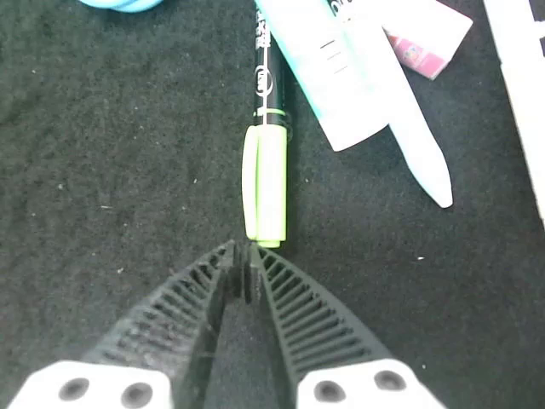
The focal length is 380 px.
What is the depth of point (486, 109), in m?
0.137
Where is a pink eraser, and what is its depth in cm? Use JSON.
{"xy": [428, 35], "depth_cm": 12.9}
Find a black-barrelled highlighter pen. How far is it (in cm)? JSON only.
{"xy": [266, 183], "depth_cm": 13.2}
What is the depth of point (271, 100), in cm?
13.4
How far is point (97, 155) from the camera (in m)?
0.146
